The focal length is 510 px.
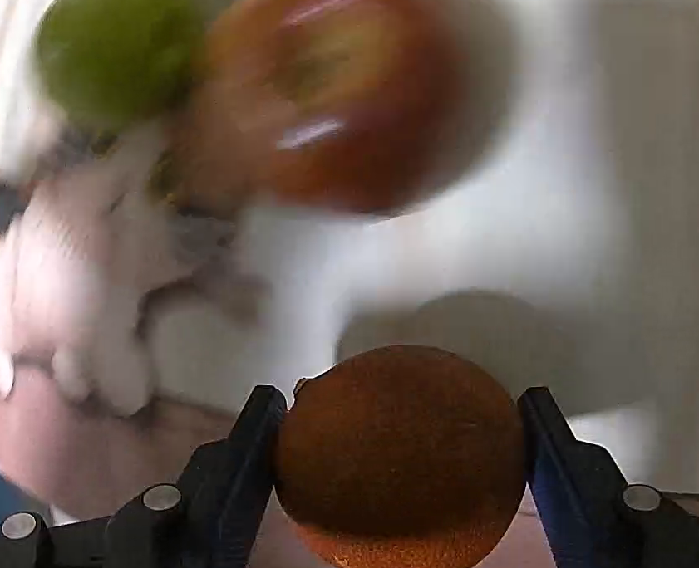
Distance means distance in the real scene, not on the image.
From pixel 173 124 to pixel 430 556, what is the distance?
15.0 centimetres

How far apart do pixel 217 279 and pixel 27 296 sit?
0.355ft

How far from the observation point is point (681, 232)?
11.2cm

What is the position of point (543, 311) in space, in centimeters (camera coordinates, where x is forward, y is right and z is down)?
(12.5, 4.9, 0.7)

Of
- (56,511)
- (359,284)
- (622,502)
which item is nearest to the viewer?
(622,502)

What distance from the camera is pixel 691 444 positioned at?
0.366 feet

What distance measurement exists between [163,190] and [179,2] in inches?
2.47

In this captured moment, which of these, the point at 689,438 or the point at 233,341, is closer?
the point at 689,438

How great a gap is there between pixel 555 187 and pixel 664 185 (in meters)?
0.03

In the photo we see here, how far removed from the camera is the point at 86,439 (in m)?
0.18

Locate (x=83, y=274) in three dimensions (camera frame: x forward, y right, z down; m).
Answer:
(0.180, -0.103, -0.003)

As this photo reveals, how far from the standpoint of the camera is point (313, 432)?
0.09 meters

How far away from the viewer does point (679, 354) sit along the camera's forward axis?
113 mm

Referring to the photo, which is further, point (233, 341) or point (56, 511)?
point (56, 511)

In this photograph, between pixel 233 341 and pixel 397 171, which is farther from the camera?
pixel 233 341

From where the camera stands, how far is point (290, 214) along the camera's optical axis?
0.487 feet

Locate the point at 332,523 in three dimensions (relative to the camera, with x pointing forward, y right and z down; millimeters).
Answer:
(89, -4, 45)

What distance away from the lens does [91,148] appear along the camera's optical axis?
178mm

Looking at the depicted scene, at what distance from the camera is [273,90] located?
9.4 centimetres

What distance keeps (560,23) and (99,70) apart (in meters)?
0.13

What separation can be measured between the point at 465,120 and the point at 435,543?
103mm

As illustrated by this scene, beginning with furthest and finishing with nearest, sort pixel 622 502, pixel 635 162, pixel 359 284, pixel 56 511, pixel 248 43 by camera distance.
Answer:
pixel 56 511 → pixel 359 284 → pixel 635 162 → pixel 248 43 → pixel 622 502

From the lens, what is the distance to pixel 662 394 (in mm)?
115
